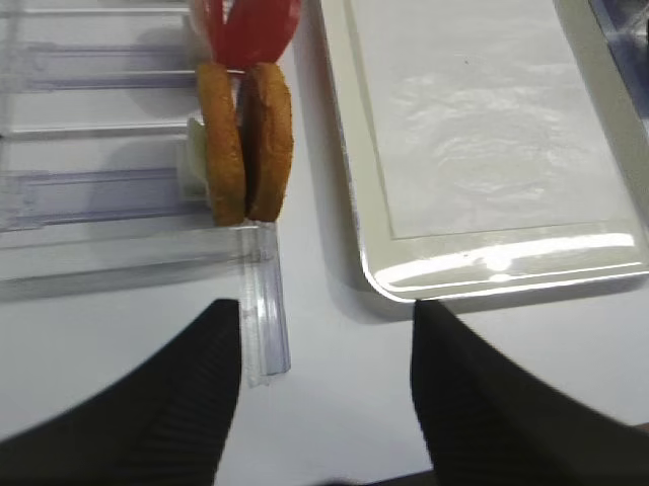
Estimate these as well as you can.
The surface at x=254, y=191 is 7.1 cm above the table.
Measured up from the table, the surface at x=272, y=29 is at 5.7 cm.
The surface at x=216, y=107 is 10.1 cm above the table.
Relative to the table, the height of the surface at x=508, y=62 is 0.0 cm.
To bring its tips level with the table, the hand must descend 20.7 cm.
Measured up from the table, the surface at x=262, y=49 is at 4.8 cm.
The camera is 32.8 cm above the table.
